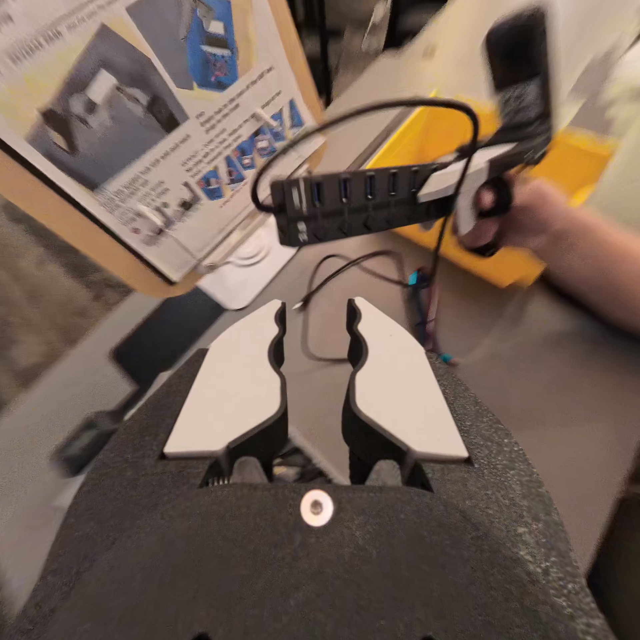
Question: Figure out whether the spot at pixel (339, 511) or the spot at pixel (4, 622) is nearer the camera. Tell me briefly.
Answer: The spot at pixel (339, 511) is closer.

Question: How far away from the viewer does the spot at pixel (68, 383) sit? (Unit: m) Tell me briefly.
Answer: 0.453 meters from the camera.

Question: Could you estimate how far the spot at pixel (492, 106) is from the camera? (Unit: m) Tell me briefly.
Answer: 0.584 meters, roughly.

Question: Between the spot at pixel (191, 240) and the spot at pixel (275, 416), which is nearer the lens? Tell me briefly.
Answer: The spot at pixel (275, 416) is nearer.

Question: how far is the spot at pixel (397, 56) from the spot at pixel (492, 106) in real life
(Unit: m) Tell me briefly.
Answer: Close to 0.284 meters.

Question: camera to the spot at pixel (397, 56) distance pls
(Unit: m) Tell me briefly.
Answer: Around 0.677 meters.

